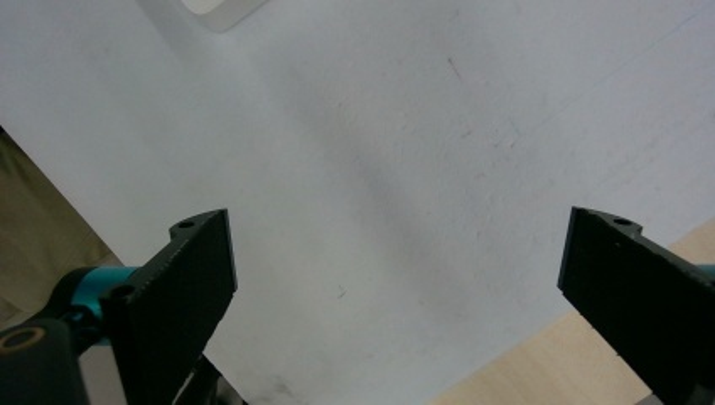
Operator: Is the point at (x=223, y=157) less than 6 inches out from the lens? (yes/no)
Robot: No.
Operator: Estimate the true distance between the point at (x=223, y=157) and the point at (x=363, y=208). [inches] Digits only.
Robot: 3.6
Operator: Give the depth of the point at (x=312, y=48) relative to the camera. [inches] Digits only.
Robot: 8.4
Operator: Can you tell if the point at (x=29, y=85) is more than 20 inches away from the camera? (yes/no)
Robot: No.
Operator: Is the point at (x=100, y=48) farther from the camera than the point at (x=636, y=220)? (yes/no)
Robot: No.
